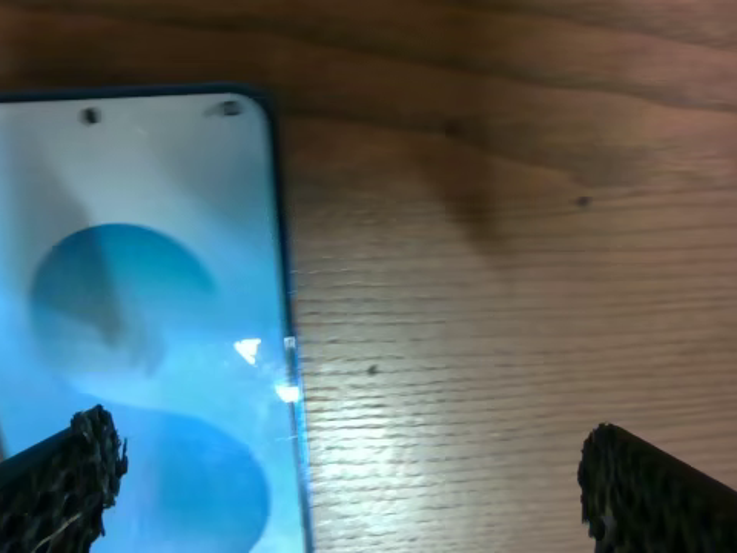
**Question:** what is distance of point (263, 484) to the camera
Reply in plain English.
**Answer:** The camera is 13.5 centimetres from point (263, 484).

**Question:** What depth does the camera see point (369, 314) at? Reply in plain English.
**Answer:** 13.4 centimetres, roughly.

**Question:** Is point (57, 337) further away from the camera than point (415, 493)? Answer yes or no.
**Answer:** no

